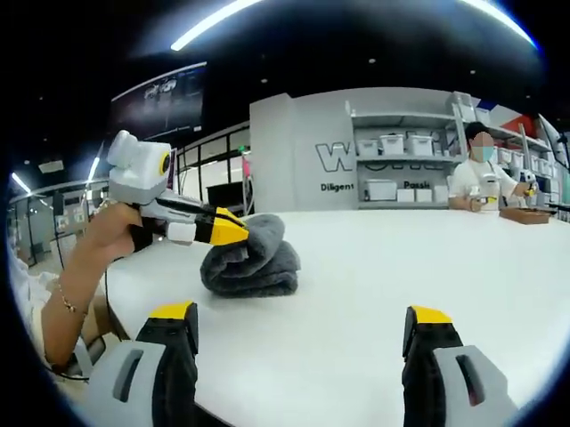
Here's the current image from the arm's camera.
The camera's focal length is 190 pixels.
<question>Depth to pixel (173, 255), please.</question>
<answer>46.7 cm</answer>
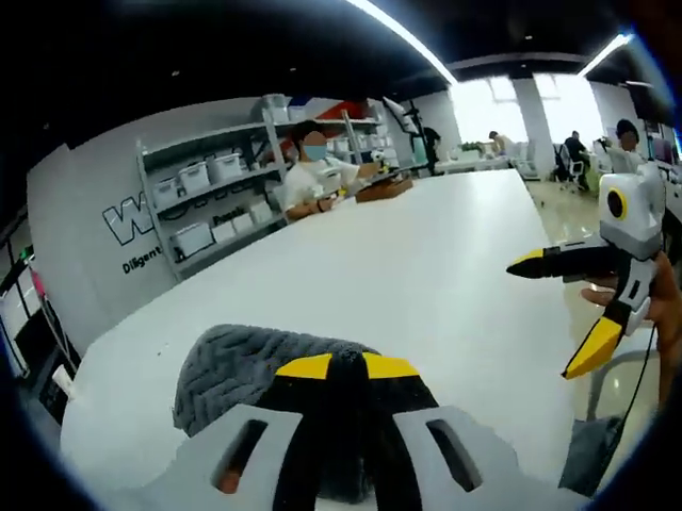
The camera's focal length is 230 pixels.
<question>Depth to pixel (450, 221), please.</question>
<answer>54.7 cm</answer>
